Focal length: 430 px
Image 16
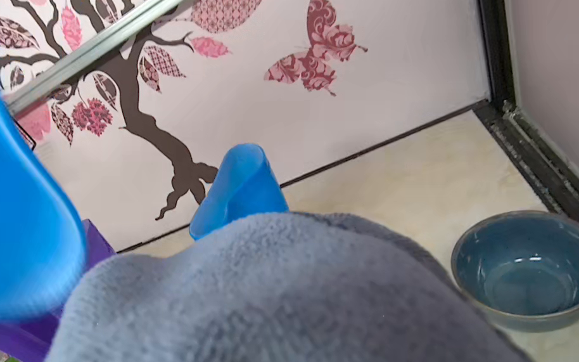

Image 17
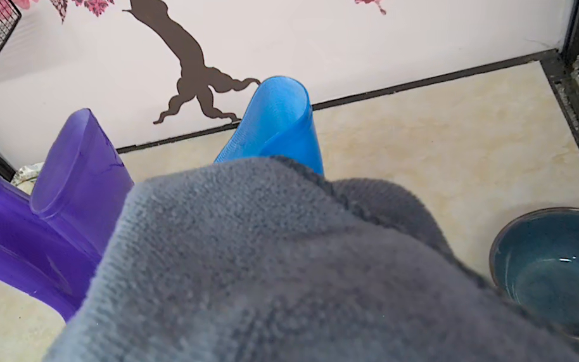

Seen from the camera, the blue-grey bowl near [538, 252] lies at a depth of 550 mm.
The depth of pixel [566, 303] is 524 mm.
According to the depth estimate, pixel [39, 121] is 918 mm from the camera.
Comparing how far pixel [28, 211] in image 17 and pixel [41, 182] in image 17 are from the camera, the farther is pixel [28, 211] in image 17.
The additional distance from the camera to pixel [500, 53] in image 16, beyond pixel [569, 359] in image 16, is 348 mm.
